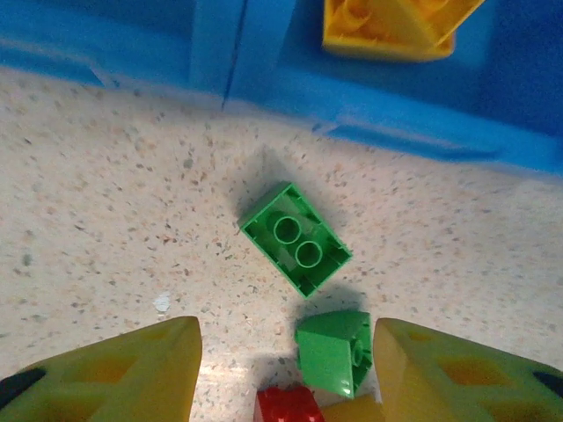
up or down in the image to move the gripper toward the smaller green brick at (332, 352)? Down
Looking at the smaller green brick at (332, 352), would the blue tray at (265, 78) have to come closer to the camera or go farther from it to end up there? Farther
Quick one: is the smaller green brick at (332, 352) right or left of the gripper in the frame? Right
To put the blue tray at (265, 78) at the smaller green brick at (332, 352), which way in the frame must it move? Answer with up or down. Down
